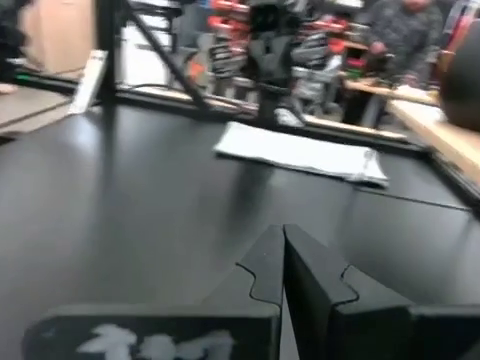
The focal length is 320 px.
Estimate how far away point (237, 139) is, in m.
0.62
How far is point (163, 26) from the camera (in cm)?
333.7
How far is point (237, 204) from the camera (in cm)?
43.0
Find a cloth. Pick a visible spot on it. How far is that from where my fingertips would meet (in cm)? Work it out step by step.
Where the fingertips would meet: pixel (280, 236), depth ≈ 10.9 cm
Cloth: pixel (344, 161), depth ≈ 60.3 cm
Forward = object depth − fingertip depth = 60.3 − 10.9 = 49.4 cm
Right of the fingertips ≈ 16.8 cm
Down from the fingertips ≈ -5.6 cm
Straight-line distance = √(forward² + right² + down²) = √(49.4² + 16.8² + (-5.6)²) = 52.5 cm
